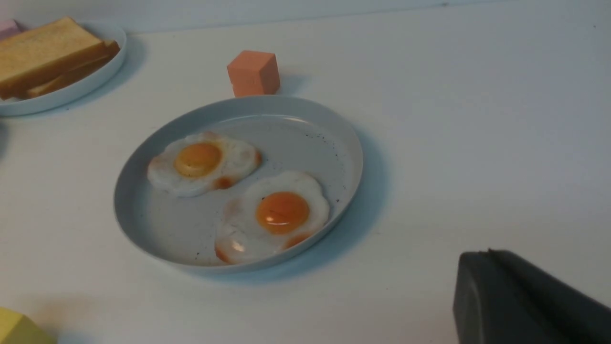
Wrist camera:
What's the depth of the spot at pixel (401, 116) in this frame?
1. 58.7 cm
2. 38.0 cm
2
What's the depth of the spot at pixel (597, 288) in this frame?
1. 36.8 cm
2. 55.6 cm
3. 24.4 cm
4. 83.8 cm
3
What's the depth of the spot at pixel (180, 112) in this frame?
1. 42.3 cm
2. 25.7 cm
1
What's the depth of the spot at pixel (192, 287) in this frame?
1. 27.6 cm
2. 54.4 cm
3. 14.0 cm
1
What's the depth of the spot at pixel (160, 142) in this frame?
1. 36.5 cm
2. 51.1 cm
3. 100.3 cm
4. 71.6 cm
1
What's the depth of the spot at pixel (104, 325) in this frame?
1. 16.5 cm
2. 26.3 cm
2
